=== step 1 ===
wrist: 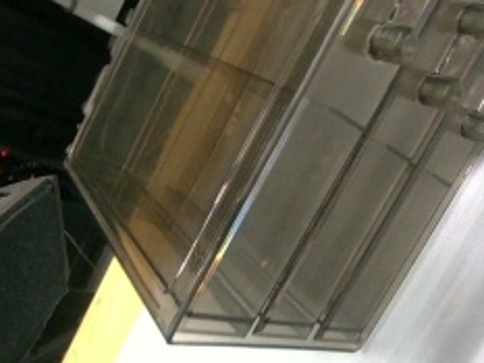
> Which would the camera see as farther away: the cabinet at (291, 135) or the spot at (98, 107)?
The spot at (98, 107).
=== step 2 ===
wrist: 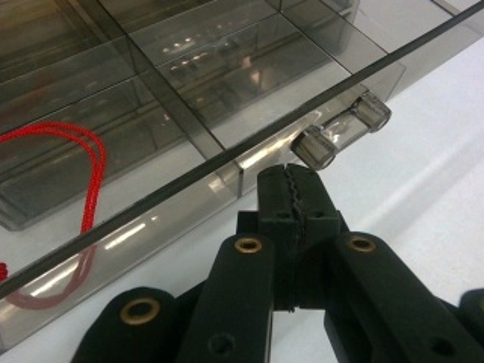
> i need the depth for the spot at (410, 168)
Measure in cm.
Around 19 cm.
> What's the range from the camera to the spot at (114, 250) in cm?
Around 8 cm.
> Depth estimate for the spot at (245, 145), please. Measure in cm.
Around 7 cm.
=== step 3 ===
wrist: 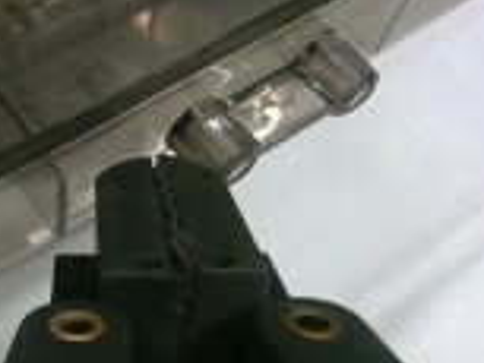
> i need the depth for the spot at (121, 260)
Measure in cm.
Around 8 cm.
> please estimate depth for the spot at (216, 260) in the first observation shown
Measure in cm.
Around 13 cm.
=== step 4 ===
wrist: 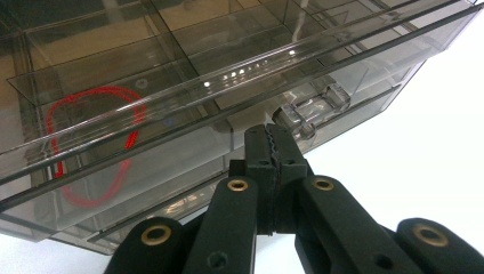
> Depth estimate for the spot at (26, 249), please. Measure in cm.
Around 15 cm.
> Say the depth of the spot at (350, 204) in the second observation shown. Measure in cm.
Around 18 cm.
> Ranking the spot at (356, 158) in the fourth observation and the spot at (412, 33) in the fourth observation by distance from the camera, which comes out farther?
The spot at (356, 158) in the fourth observation.
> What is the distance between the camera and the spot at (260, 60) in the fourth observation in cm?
Around 9 cm.
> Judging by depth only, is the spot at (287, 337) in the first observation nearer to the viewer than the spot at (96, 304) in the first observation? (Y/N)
Y.
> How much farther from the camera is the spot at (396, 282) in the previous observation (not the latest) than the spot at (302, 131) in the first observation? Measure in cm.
7 cm.
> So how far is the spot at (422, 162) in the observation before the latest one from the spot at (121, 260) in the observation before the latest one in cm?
Around 16 cm.
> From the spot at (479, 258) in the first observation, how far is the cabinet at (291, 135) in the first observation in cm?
Around 10 cm.
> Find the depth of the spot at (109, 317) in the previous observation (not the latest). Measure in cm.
Around 7 cm.
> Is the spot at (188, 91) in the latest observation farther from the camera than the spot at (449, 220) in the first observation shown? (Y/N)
N.
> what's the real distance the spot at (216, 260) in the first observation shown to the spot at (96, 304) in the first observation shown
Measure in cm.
Around 32 cm.
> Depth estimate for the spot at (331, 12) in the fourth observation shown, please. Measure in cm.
Around 21 cm.
